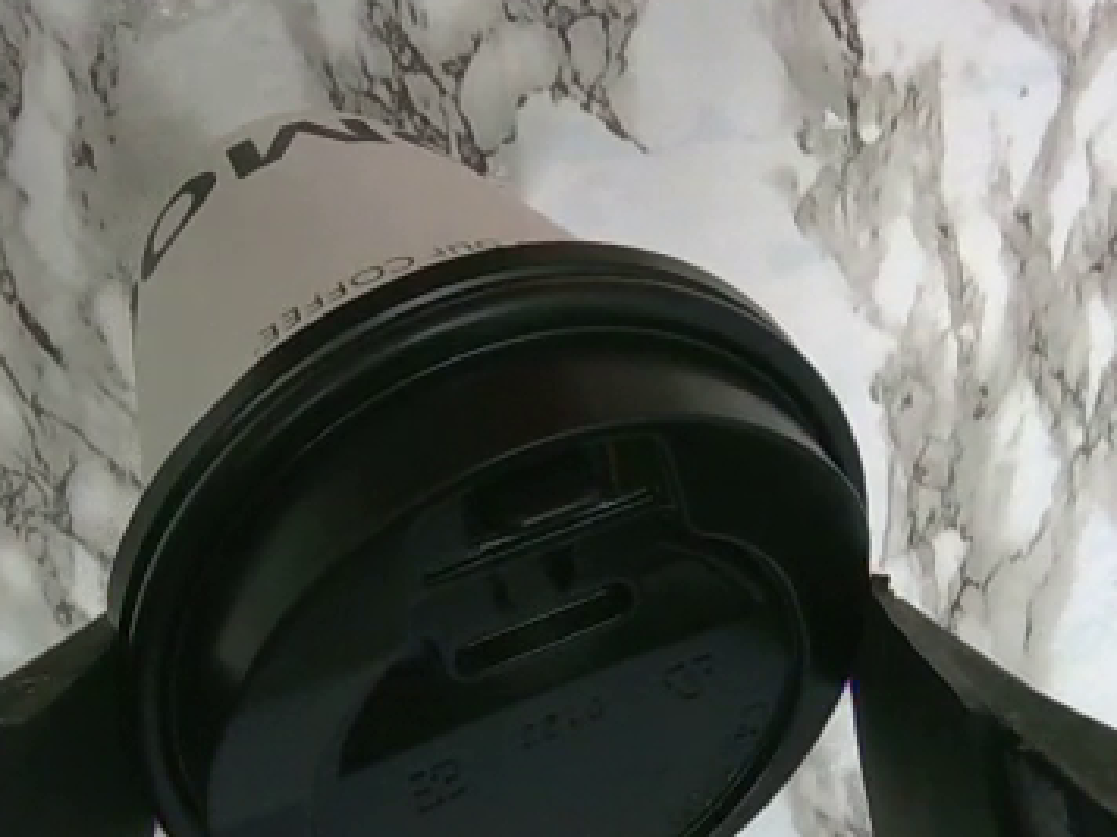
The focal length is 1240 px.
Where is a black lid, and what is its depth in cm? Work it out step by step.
Location: (491, 587)
Opposite edges: (141, 689), (860, 510)
Apparent span = sqrt((860 - 141)^2 + (689 - 510)^2) = 741 px
Real span ≈ 7.6 cm
Depth = focal length * real span / apparent span = 1240 * 7.6 / 741 = 12.7 cm
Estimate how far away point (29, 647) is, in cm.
23.7
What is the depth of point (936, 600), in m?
0.310
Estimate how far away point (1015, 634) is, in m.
0.322
